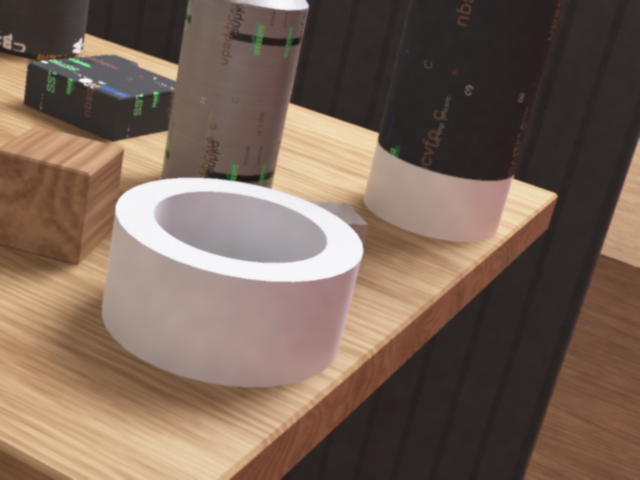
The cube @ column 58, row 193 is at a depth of 46.5 cm.
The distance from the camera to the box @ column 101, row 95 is 64.5 cm.
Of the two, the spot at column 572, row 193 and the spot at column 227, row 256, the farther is the spot at column 572, row 193.
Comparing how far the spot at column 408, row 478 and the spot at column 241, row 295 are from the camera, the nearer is the spot at column 241, row 295.
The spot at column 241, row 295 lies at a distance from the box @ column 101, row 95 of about 29.9 cm.
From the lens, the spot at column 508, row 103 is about 58.4 cm away.
